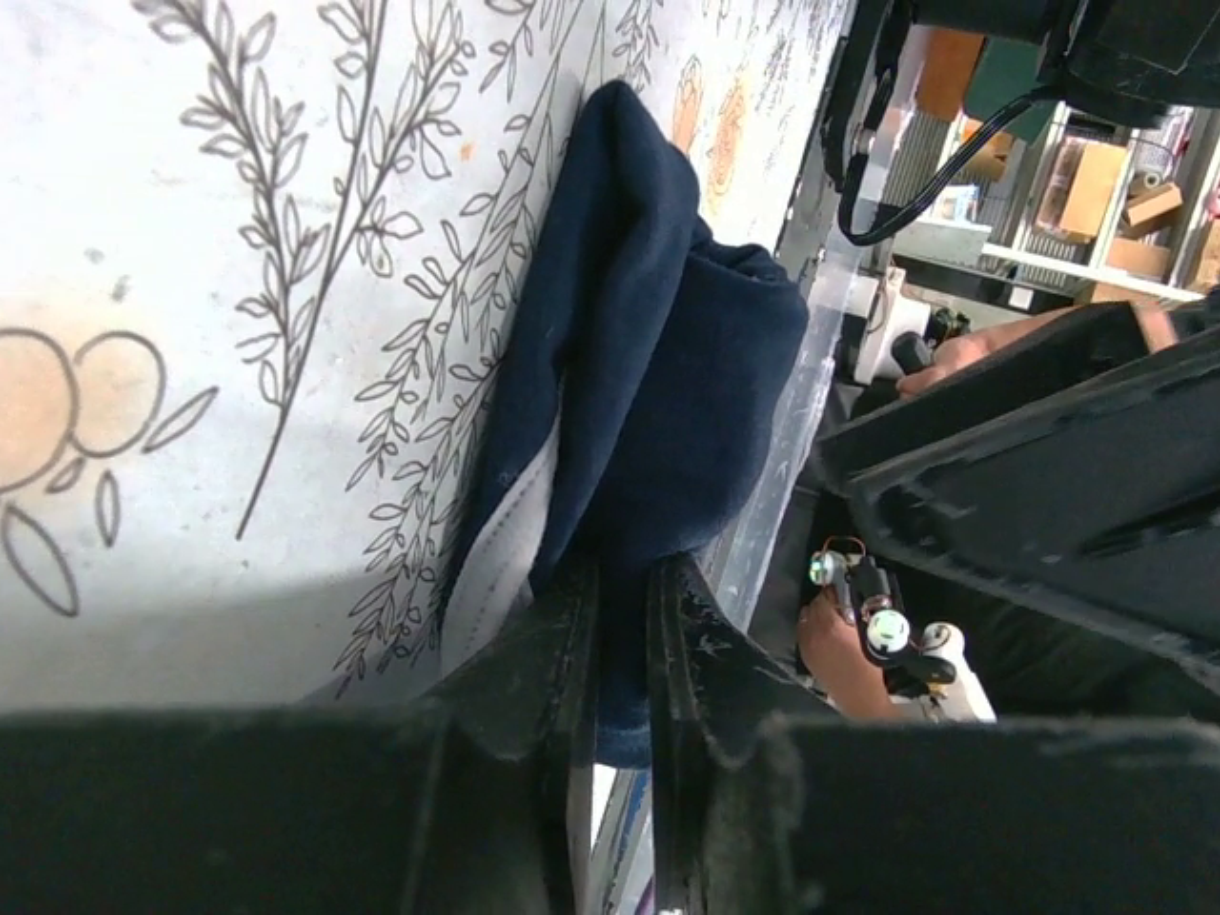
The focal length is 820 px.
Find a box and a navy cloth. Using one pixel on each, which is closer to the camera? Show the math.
Box: pixel (1142, 258), depth ≈ 316.3 cm
Navy cloth: pixel (660, 323), depth ≈ 12.2 cm
Depths: 12.2 < 316.3
Closer to the camera: navy cloth
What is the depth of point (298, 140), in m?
0.064
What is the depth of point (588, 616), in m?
0.108
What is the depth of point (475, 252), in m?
0.097
